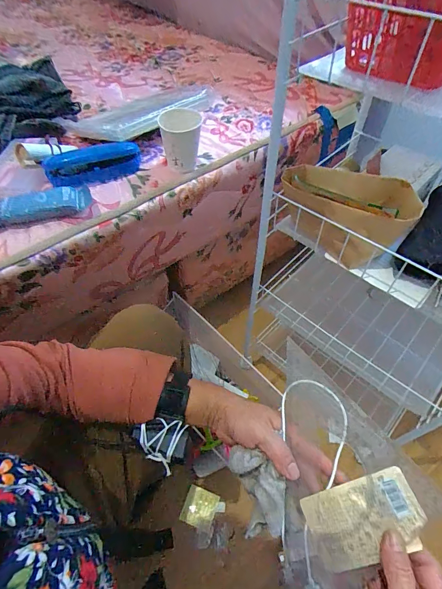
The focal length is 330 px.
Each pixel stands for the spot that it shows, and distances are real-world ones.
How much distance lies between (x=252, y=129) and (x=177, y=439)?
0.59 m

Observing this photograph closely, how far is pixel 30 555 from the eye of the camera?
0.20 metres

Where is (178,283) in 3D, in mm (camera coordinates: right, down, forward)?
(-108, -28, 825)

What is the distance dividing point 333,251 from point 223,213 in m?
0.27

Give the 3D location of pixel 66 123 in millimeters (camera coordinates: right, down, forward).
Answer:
(-303, -337, 645)

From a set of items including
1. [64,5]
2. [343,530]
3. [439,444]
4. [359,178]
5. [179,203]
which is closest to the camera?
[343,530]

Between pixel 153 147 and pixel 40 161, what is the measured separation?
0.644ft

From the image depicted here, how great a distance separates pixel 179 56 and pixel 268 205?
75.6 cm

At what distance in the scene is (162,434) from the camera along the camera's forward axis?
1.260 ft

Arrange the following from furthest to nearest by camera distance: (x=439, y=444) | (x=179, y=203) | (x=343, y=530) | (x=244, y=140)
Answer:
(x=439, y=444)
(x=244, y=140)
(x=179, y=203)
(x=343, y=530)

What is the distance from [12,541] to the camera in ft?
0.66

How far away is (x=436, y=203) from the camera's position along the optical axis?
462mm

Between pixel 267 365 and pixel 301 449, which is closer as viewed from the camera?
pixel 301 449

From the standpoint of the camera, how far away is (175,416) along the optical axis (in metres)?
0.40

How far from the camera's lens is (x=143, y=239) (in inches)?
22.72

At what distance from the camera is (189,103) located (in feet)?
2.08

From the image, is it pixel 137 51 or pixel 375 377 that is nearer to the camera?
pixel 375 377

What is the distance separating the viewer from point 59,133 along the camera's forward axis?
2.155 feet

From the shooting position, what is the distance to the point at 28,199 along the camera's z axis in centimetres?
49.9

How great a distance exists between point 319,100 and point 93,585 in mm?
914

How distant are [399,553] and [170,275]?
64.3 cm

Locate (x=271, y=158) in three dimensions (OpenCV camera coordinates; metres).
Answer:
(0.064, -0.172, 0.414)

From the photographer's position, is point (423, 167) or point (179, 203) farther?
point (179, 203)
